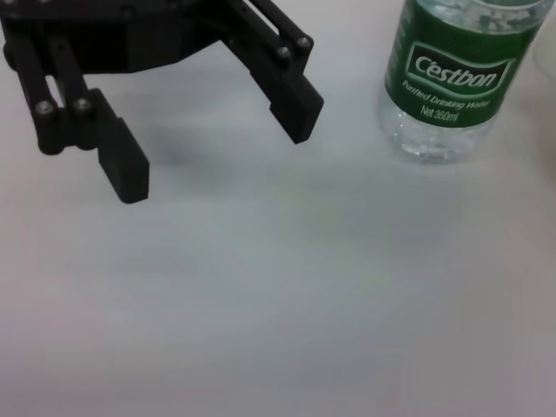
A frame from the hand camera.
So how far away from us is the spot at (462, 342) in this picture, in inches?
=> 8.8 inches or so.
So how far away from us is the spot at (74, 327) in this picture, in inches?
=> 8.7 inches or so.
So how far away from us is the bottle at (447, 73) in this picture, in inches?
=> 8.9 inches or so.
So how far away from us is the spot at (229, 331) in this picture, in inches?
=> 8.8 inches or so.
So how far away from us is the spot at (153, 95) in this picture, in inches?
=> 12.1 inches or so.
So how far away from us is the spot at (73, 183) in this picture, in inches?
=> 10.5 inches or so.
